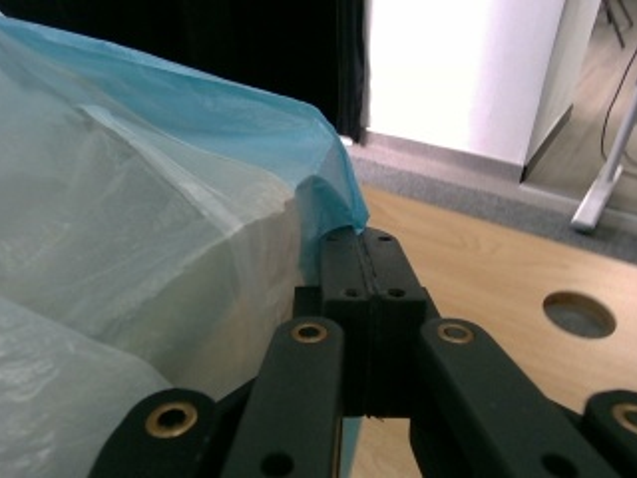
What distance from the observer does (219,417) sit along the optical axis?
0.184 ft

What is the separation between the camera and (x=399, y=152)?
187.3 centimetres

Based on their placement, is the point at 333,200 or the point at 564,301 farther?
the point at 564,301

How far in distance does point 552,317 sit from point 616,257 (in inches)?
47.36

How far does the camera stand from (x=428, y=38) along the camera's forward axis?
1.547 meters

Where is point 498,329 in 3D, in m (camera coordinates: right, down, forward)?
(0.132, 0.066, 0.317)

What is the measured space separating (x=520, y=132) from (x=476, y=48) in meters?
0.340

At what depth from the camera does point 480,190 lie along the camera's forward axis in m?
1.626

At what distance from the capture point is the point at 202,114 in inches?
5.27

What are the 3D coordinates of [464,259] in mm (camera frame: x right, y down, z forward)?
(129, 18, 382)

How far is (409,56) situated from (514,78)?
38.4 cm

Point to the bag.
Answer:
(98, 228)

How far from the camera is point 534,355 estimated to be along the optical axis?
297mm

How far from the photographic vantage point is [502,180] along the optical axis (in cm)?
165.4

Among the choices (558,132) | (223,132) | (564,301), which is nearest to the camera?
(223,132)

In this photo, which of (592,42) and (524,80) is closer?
(524,80)

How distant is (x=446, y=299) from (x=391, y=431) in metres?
0.123

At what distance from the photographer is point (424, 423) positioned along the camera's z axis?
0.072m
